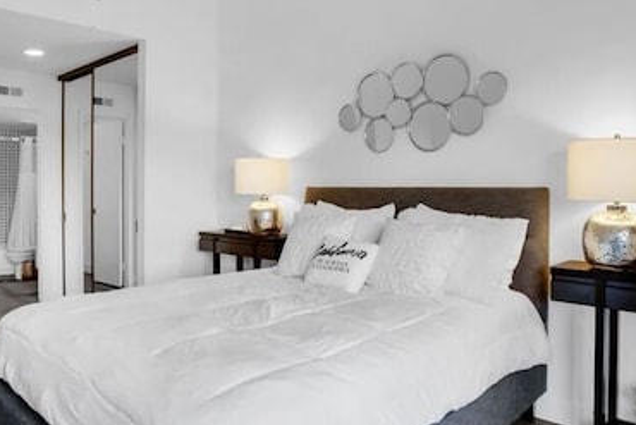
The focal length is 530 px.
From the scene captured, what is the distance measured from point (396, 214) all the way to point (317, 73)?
4.37ft

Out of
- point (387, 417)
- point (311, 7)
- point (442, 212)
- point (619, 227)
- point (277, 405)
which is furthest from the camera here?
point (311, 7)

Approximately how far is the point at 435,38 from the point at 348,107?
765 mm

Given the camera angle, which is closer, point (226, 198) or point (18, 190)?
point (226, 198)

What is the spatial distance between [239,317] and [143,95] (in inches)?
113

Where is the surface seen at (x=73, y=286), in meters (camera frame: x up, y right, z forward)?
(-0.80, -2.66, 5.51)

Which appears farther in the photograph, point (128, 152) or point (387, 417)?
point (128, 152)

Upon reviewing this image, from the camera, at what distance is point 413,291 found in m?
2.66

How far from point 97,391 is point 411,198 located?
91.7 inches

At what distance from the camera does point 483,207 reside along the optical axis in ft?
10.1

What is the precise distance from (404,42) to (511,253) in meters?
1.58

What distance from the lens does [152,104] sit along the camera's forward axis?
4359 mm

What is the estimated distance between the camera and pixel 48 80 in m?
5.45

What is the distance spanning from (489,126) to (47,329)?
2.55 metres

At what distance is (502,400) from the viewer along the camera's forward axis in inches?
94.2

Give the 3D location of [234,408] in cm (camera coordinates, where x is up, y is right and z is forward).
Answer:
(-49, -21, 129)

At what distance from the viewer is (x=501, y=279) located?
2.71 meters

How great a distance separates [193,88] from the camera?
4.65 meters

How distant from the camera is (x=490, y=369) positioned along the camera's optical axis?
223 centimetres

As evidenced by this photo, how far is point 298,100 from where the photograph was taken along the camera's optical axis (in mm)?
4158

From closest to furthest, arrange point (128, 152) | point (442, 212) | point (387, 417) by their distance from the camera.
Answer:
point (387, 417) → point (442, 212) → point (128, 152)

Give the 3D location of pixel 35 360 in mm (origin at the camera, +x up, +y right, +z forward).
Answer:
(-532, -1019, 1821)

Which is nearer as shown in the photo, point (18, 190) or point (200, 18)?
point (200, 18)
